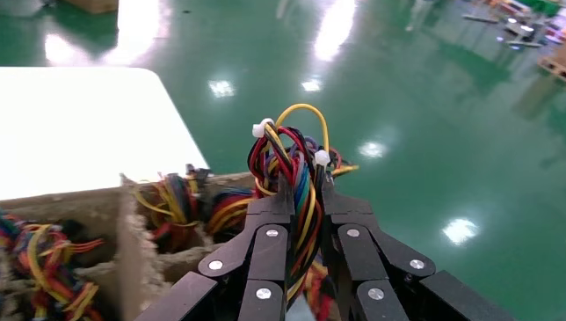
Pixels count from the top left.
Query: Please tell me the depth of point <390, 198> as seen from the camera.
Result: approximately 7 feet
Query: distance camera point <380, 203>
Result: approximately 6 feet
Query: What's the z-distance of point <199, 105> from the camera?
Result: approximately 7 feet
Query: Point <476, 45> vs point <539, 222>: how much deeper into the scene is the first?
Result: approximately 8 feet
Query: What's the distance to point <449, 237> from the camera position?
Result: approximately 6 feet
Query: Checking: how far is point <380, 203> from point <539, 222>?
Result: approximately 4 feet
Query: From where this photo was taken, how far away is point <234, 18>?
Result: approximately 10 feet
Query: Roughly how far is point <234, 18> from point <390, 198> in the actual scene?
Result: approximately 6 feet
